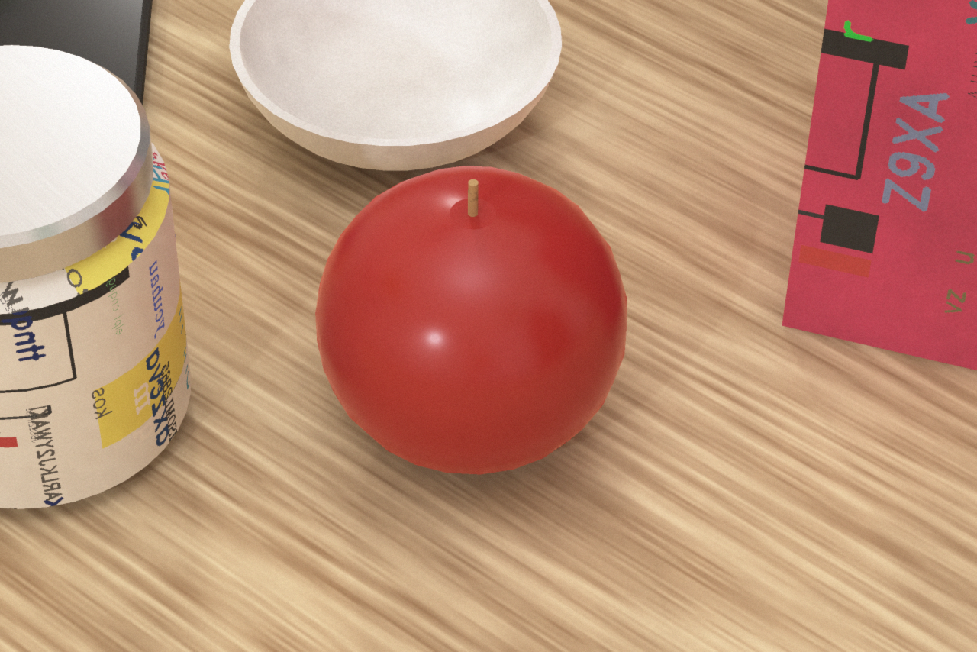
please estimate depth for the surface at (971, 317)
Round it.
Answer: 64 cm.
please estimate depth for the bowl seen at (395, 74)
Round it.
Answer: 73 cm.
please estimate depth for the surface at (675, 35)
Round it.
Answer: 76 cm.
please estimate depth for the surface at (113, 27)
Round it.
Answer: 74 cm.
